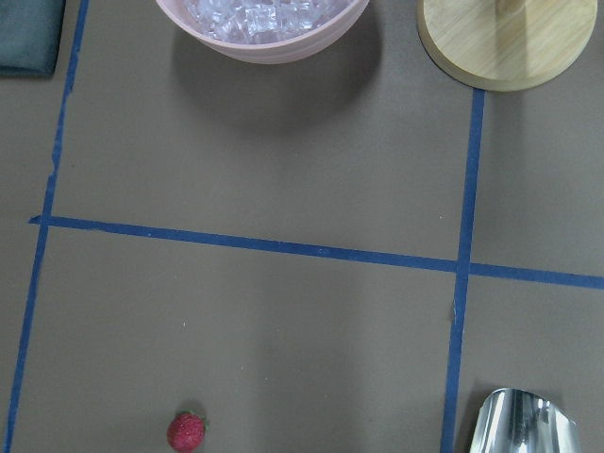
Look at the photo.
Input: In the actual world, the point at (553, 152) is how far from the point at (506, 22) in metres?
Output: ~0.119 m
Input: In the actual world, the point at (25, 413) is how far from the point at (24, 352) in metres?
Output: ~0.058 m
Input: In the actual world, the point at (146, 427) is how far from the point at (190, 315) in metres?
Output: ~0.109 m
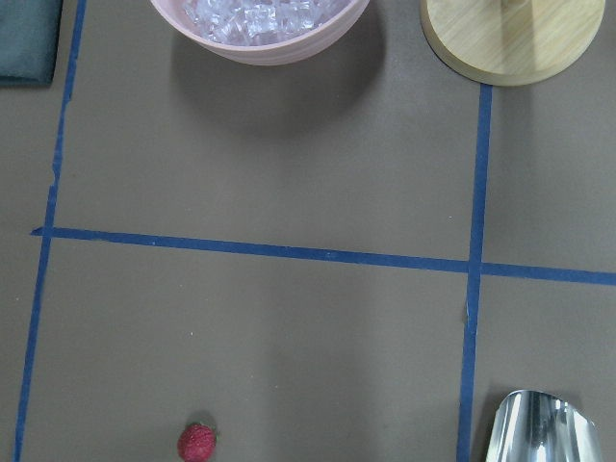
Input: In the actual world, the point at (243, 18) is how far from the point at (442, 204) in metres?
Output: ~0.237 m
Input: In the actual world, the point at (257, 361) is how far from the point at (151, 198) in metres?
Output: ~0.181 m
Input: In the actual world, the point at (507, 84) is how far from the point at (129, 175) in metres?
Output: ~0.352 m
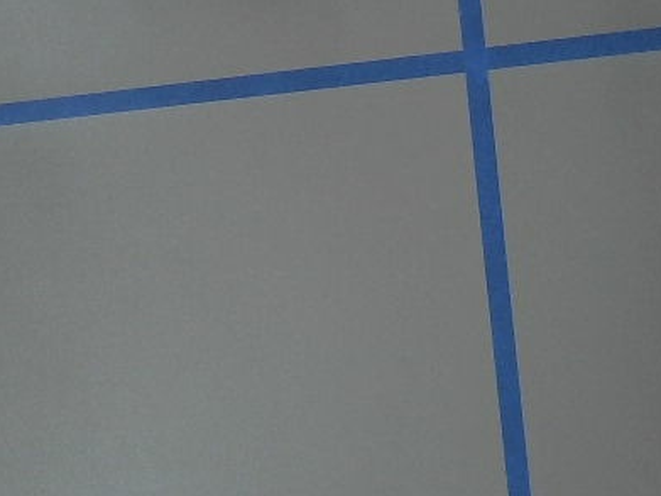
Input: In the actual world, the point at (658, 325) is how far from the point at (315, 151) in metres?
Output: ~0.170 m
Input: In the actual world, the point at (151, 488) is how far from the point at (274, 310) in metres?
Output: ~0.102 m
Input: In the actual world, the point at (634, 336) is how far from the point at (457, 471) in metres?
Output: ~0.099 m
